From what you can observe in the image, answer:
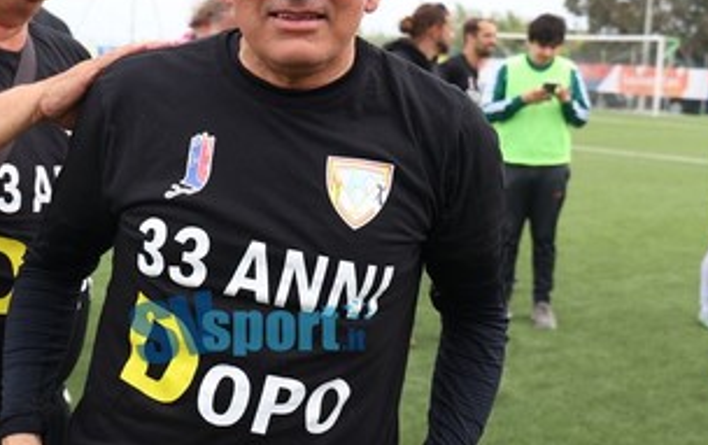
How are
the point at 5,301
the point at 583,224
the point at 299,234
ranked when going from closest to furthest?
the point at 299,234
the point at 5,301
the point at 583,224

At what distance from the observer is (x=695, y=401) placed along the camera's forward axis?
22.5 ft

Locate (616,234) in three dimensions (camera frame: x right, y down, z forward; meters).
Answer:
(2.87, 0.13, 12.97)

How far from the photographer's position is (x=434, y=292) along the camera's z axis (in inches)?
84.3

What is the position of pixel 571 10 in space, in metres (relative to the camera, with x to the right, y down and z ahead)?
(11.97, -11.75, 64.93)

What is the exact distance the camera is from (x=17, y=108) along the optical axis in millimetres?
1787

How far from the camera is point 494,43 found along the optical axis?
8882mm

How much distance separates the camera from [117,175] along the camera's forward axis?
1849 millimetres

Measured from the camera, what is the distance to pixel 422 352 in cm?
768

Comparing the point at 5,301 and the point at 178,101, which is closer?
the point at 178,101

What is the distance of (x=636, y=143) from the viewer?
87.3ft

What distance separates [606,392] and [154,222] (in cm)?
552

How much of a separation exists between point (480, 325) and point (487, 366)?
77 mm

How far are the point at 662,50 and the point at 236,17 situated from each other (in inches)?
1734

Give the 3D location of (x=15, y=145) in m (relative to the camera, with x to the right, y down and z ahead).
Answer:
(-0.66, -0.15, 2.19)

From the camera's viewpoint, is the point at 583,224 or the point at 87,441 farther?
the point at 583,224

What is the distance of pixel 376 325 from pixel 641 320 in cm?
733

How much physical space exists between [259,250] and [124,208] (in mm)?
243

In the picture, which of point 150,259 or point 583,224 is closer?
point 150,259

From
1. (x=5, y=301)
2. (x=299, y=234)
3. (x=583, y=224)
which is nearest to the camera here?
(x=299, y=234)

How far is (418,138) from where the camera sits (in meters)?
1.92

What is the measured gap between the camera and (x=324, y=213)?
182 centimetres

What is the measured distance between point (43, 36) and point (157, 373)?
40.4 inches
